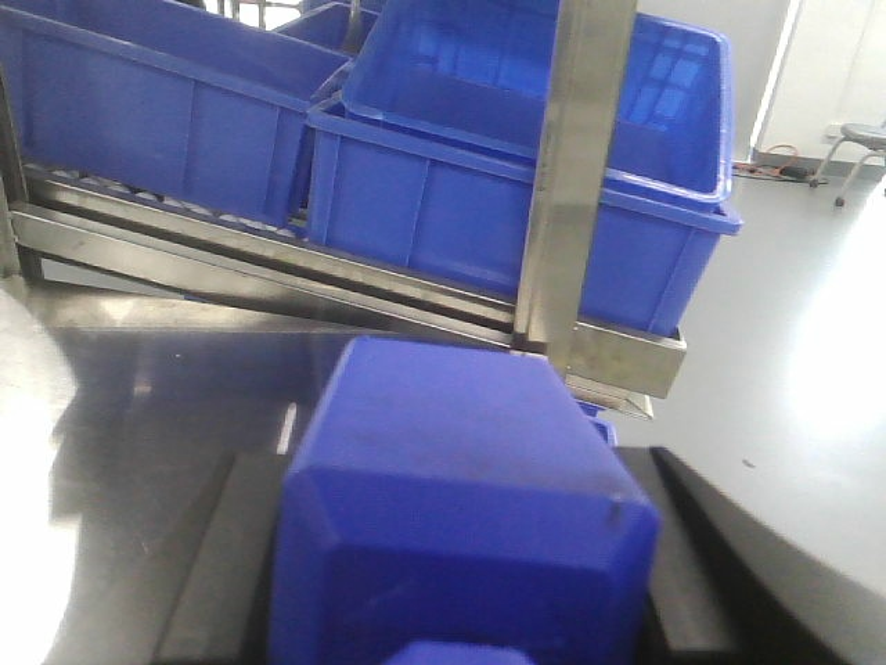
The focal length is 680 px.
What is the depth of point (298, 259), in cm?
76.4
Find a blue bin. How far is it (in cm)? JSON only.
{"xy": [422, 204], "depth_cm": 74.5}
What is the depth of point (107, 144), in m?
0.81
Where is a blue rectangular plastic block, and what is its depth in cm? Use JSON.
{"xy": [460, 506], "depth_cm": 7.5}
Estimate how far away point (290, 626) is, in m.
0.08
